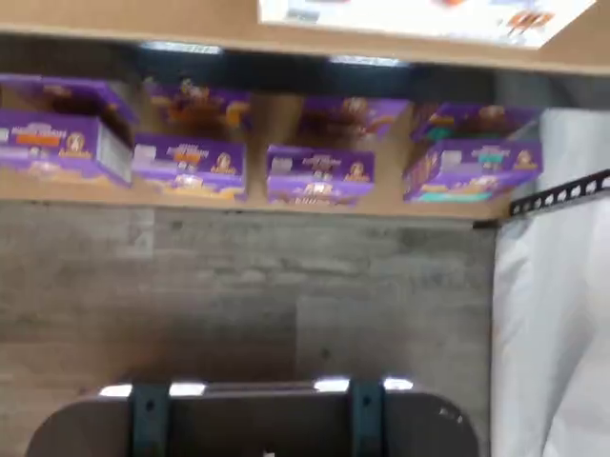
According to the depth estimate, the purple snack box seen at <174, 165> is 72 centimeters from the camera.
